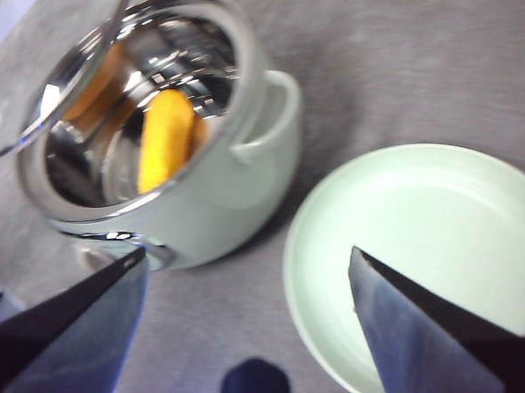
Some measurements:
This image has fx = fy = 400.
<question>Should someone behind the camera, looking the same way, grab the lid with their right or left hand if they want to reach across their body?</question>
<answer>right</answer>
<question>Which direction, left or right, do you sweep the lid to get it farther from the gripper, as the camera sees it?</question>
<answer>left</answer>
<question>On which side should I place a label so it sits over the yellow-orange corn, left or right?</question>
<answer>left</answer>
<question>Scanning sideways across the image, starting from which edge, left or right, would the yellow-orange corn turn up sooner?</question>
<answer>left</answer>
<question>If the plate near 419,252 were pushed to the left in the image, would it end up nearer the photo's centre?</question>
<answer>yes</answer>
